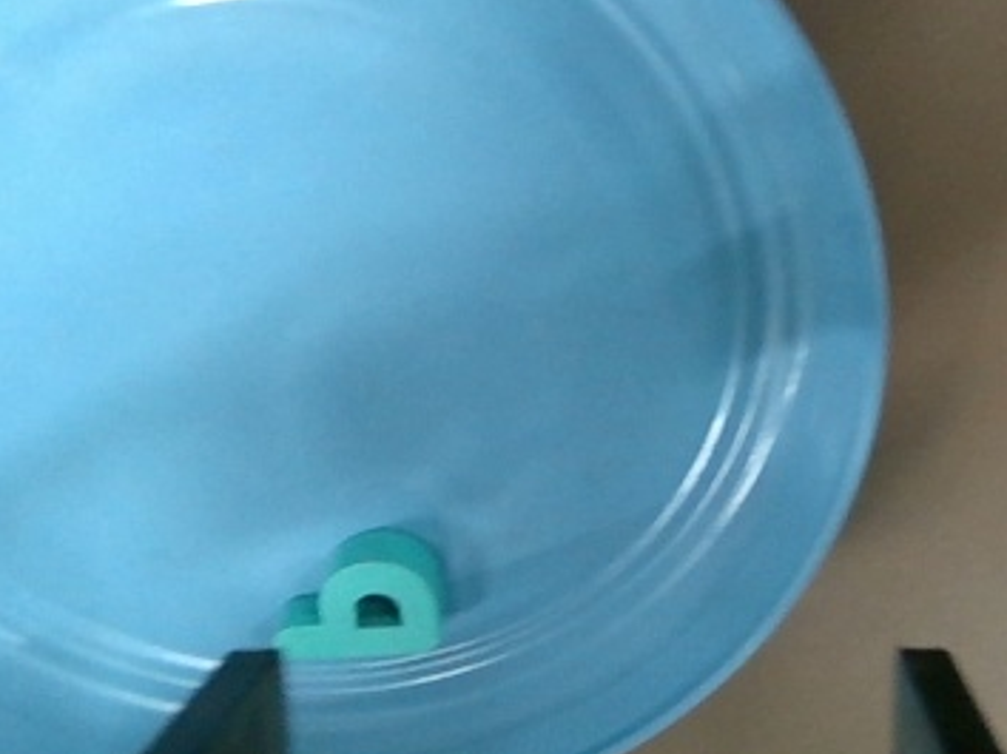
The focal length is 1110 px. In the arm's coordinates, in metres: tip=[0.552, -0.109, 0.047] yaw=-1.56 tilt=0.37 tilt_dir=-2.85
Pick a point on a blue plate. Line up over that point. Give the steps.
Blue plate: at (285, 152)
Where the gripper would land: (580, 490)
Error right in the picture ≈ -0.043 m
Error up in the picture ≈ 0.068 m
Picture right, in the arm's axes = (cos(yaw), sin(yaw)) = (cos(-1.56), sin(-1.56)) = (0.011, -1.000)
Picture up, in the arm's axes = (-sin(yaw), cos(yaw)) = (1.000, 0.011)
Move = error right × picture right + error up × picture up = -0.043 × (0.011, -1.000) + 0.068 × (1.000, 0.011) = (0.068, 0.044) m
Goal = tip + move = (0.552, -0.109) + (0.068, 0.044) = (0.620, -0.065) m
Distance to move = √(0.068² + 0.044²) = 0.081 m
Lined up to begin with (within 0.02 m)? 0.081 ≥ 0.02, so no
